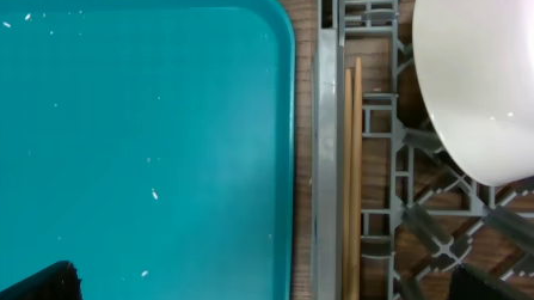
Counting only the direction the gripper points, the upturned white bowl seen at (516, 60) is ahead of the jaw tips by 7.9 cm.
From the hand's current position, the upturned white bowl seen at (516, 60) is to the right.
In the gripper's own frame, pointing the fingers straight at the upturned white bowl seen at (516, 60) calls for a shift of 9.9 cm to the right and 3.8 cm up.
